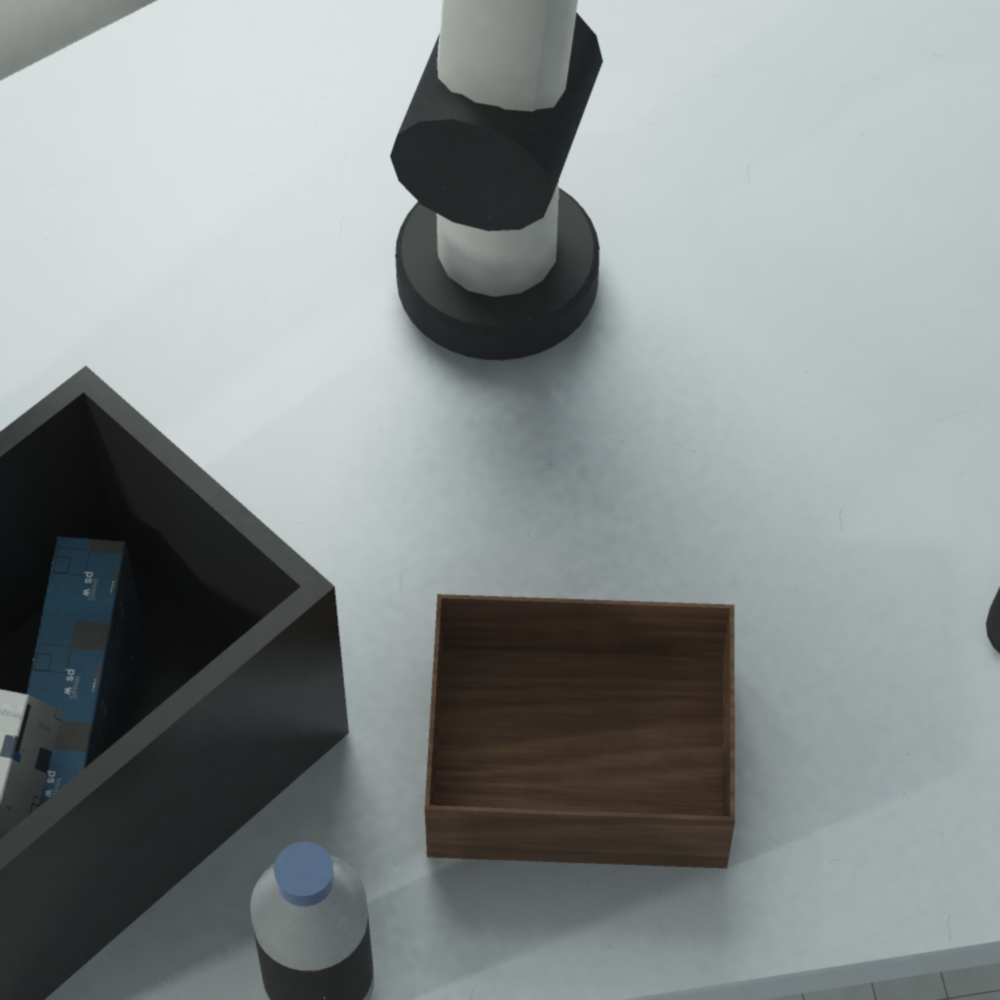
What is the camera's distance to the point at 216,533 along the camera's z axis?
1.541m

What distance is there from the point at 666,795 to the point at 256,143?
0.539 m

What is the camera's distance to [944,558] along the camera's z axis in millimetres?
1699

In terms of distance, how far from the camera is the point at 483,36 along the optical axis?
1.551 m

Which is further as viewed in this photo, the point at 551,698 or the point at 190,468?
the point at 551,698

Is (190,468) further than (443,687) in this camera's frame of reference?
No

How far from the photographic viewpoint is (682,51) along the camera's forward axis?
1.906 metres

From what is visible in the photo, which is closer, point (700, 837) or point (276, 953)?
point (276, 953)

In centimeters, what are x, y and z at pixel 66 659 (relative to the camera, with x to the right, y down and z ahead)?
(-23.9, 8.8, 156.1)

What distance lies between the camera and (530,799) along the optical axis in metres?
1.611

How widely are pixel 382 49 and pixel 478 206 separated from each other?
29.1 centimetres

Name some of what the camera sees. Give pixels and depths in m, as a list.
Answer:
- bin (582,731): 1.634 m

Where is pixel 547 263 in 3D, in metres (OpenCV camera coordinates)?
(0.029, -0.147, 1.756)

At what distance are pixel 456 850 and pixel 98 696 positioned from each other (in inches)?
8.56

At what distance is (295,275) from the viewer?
1808 millimetres

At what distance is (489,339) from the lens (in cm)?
175.0

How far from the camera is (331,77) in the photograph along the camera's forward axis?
1.894 meters

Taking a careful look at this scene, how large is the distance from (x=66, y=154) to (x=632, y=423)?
1.387 ft
